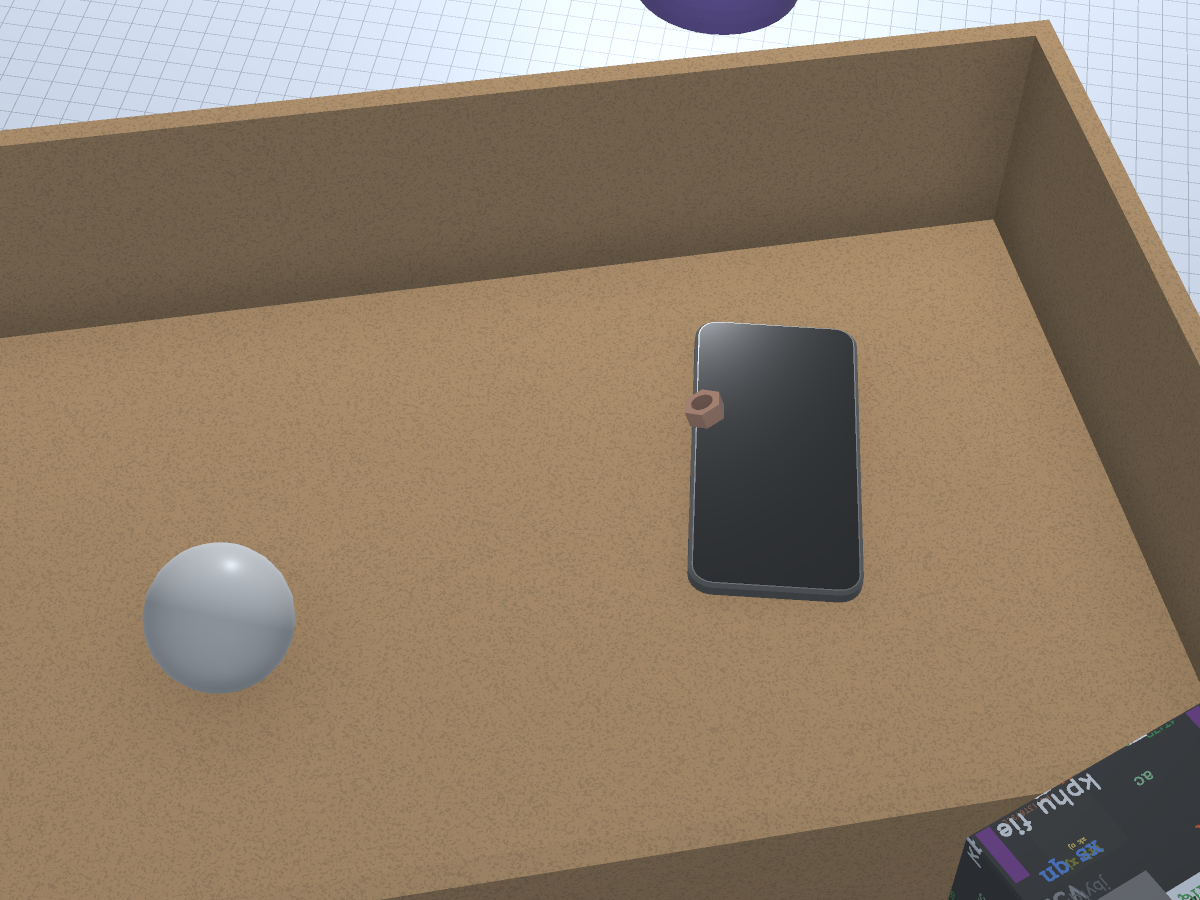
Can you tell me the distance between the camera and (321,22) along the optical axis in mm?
1250

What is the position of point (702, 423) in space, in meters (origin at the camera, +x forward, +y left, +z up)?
(1.053, -0.046, 0.012)

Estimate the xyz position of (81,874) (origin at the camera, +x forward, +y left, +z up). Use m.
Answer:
(0.910, 0.201, -0.165)

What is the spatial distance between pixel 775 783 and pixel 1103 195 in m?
0.297

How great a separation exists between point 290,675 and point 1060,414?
1.232 ft

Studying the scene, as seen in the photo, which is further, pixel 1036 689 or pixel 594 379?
pixel 594 379

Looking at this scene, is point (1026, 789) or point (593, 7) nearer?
point (1026, 789)

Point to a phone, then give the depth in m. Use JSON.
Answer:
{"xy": [777, 465], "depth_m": 1.047}

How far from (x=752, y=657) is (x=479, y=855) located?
0.149 metres

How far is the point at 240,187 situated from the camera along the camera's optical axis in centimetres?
105.0

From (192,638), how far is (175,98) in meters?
0.385

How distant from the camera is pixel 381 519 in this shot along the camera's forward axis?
1029mm

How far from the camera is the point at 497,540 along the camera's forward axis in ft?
3.359

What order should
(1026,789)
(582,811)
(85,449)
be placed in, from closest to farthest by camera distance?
(1026,789) < (582,811) < (85,449)

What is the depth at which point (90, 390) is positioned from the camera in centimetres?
107.1

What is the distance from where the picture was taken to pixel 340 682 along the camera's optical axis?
972 millimetres

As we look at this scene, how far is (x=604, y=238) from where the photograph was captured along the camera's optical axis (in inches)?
44.15

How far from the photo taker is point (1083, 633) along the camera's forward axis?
1003 mm
